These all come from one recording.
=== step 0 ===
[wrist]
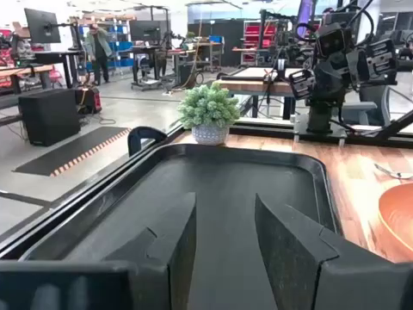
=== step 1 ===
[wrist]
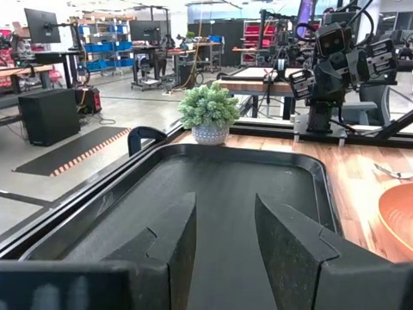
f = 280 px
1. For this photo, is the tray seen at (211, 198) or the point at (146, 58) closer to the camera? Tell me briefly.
Closer: the tray seen at (211, 198)
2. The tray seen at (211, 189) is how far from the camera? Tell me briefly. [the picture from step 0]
I'd say 0.50m.
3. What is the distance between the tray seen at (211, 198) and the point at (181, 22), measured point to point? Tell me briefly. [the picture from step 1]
I'd say 5.92m.
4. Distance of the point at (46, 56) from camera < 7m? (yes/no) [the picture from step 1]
yes
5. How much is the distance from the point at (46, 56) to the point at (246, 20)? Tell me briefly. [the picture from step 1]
I get 3.50m.
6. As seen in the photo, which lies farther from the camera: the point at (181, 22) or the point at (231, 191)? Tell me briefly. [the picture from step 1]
The point at (181, 22) is the more distant one.
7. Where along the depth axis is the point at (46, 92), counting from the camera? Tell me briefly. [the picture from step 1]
About 3.48m.
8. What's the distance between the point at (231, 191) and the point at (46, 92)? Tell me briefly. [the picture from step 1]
Close to 3.73m.
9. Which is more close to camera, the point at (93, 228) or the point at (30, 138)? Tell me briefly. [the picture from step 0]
That would be the point at (93, 228).
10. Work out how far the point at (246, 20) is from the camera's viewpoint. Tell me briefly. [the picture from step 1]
About 5.25m.
